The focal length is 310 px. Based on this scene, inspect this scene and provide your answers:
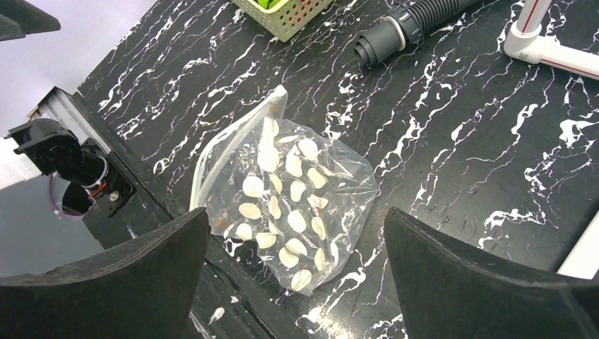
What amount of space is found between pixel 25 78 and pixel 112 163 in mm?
328

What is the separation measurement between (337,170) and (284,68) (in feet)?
0.844

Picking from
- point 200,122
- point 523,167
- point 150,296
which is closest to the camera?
point 150,296

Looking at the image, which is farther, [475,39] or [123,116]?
[123,116]

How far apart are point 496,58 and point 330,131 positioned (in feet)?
0.864

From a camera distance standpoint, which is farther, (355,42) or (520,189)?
(355,42)

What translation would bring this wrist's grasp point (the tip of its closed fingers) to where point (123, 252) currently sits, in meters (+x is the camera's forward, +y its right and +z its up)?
(-0.061, -0.049, -0.004)

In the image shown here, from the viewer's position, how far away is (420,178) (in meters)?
0.418

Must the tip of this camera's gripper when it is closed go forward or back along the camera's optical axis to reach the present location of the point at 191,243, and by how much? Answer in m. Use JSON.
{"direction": "back", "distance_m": 0.027}

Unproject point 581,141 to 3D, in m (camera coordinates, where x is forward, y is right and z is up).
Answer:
(0.376, 0.350, 0.039)

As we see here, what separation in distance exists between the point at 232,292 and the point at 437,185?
0.327m

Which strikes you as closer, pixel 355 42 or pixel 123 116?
pixel 355 42

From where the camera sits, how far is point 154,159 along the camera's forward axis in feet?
1.886

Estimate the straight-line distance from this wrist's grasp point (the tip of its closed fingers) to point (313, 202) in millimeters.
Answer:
224

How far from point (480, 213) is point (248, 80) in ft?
1.427

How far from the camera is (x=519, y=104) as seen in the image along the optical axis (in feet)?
1.353

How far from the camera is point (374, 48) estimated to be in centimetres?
45.7

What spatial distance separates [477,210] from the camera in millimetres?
384

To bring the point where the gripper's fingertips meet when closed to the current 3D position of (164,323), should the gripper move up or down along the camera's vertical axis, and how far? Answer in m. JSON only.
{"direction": "down", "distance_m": 0.030}

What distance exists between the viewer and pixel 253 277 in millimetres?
441

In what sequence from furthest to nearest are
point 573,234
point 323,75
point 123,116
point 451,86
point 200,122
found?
1. point 123,116
2. point 200,122
3. point 323,75
4. point 451,86
5. point 573,234

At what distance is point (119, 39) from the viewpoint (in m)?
0.759

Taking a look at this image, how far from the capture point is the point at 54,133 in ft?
1.566

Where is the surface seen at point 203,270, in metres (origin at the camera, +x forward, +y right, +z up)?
(0.469, -0.149, -0.151)

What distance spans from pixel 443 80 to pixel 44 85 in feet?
2.828

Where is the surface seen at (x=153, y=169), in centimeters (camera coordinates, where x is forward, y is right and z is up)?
(56.6, -27.2, 0.5)

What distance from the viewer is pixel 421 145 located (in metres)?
0.434
